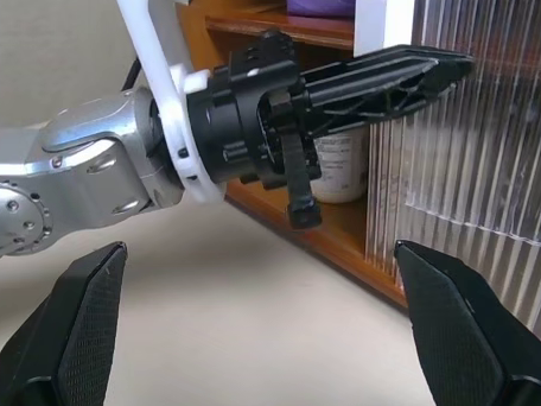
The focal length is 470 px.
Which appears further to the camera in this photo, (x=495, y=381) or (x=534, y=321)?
(x=534, y=321)

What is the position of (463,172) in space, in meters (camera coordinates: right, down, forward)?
(0.090, -0.014, 0.230)

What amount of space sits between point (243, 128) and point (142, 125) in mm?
43

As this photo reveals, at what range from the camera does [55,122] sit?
20.4 cm

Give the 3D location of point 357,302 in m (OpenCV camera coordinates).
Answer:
(0.057, 0.066, 0.314)

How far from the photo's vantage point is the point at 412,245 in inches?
4.34

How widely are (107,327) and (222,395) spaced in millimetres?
181

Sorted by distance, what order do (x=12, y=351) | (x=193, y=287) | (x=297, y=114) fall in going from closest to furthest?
(x=12, y=351) → (x=297, y=114) → (x=193, y=287)

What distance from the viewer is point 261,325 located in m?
0.30

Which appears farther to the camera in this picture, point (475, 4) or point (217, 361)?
point (217, 361)

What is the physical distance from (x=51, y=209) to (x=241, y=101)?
0.10m

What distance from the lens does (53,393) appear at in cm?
6.5

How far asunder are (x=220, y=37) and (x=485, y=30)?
0.769 ft

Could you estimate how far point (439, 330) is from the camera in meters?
0.09

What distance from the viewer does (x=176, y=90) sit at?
177 millimetres

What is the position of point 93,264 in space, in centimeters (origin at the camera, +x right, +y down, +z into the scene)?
(-3.7, 1.3, 9.3)

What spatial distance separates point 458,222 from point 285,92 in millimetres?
121

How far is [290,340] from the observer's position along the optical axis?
28.7 centimetres

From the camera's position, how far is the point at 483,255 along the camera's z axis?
23.6 cm

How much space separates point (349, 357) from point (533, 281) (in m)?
0.10

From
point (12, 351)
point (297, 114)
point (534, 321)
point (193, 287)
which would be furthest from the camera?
point (193, 287)

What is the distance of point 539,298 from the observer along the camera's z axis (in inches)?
8.70
